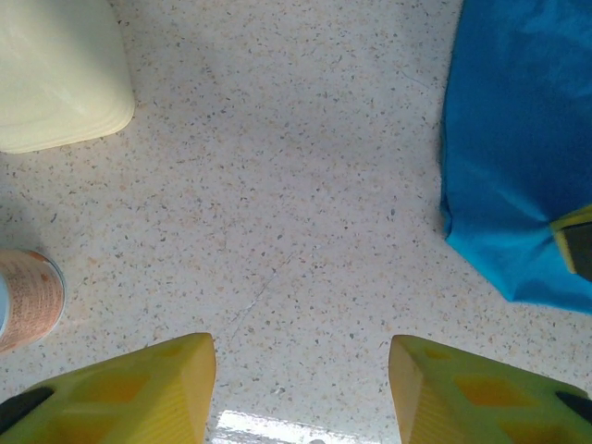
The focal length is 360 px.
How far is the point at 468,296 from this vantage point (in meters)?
0.293

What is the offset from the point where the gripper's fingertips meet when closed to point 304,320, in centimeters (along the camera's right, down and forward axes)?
(0.6, 4.3, 19.0)

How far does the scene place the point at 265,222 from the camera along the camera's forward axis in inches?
11.37

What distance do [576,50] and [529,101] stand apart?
0.215 feet

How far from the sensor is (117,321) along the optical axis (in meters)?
0.274

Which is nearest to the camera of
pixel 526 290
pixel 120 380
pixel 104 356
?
pixel 120 380

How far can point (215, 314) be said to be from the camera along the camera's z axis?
0.279 metres

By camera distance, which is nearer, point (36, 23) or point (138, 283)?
point (36, 23)

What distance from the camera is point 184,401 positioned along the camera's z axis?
7.2 cm

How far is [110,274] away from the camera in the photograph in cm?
27.7

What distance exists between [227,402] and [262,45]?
29.0 cm

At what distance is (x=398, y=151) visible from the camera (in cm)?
30.2

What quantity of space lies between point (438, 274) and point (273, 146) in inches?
6.74

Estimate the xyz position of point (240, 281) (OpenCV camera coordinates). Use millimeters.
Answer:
(-43, 47, 283)

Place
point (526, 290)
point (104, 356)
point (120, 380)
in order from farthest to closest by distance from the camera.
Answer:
1. point (526, 290)
2. point (104, 356)
3. point (120, 380)

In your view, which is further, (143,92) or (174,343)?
(143,92)

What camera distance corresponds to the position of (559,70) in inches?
12.38

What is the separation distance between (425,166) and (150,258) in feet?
0.775

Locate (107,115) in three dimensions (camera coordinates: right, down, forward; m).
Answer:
(-0.138, -0.078, 0.262)

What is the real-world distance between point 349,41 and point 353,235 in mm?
168

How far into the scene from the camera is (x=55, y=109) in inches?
8.95

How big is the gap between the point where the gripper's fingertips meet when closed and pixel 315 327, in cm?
19.7

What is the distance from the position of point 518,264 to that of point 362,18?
0.247 metres

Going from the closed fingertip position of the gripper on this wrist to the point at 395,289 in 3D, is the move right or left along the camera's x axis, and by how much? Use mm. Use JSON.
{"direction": "right", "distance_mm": 79}

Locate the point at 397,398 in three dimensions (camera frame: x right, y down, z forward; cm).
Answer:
(2.5, 4.3, 8.8)

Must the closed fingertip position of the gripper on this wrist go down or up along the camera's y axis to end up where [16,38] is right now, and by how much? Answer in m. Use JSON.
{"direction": "up", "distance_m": 0.121}

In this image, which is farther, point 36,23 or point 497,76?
point 497,76
